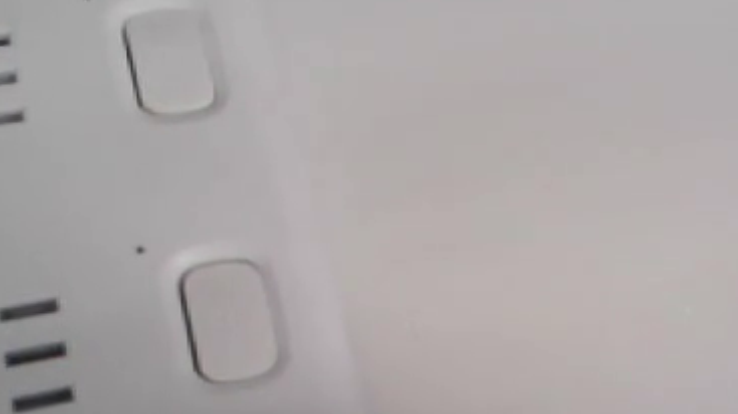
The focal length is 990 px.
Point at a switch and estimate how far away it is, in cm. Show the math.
Position in the image: (226, 300)
Endpoints: (219, 262), (241, 380)
Span in the image = √((241 - 219)² + (380 - 262)²) = 120 px
Actual span ≈ 1.8 cm
Depth = focal length · actual span / span in the image = 990 · 1.8 / 120 = 14.8 cm
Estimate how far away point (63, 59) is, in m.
0.148
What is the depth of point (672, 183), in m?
0.197
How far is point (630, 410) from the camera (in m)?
0.181
